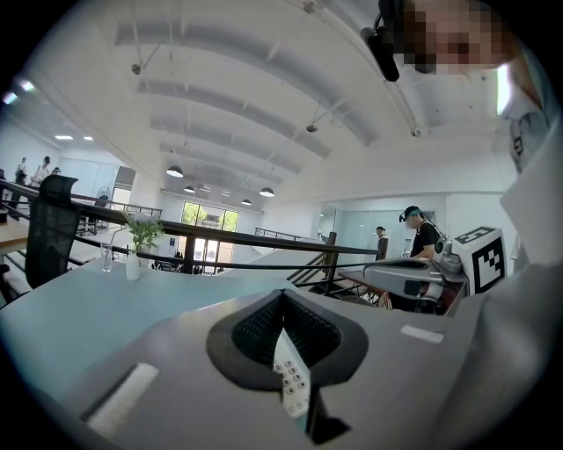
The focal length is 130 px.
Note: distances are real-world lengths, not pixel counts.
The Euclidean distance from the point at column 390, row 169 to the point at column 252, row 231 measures 6.11 meters.
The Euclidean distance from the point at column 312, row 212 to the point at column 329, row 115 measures 2.81 meters.
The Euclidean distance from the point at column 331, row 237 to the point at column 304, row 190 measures 2.02 meters.
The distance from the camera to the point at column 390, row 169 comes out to 2.31 meters.
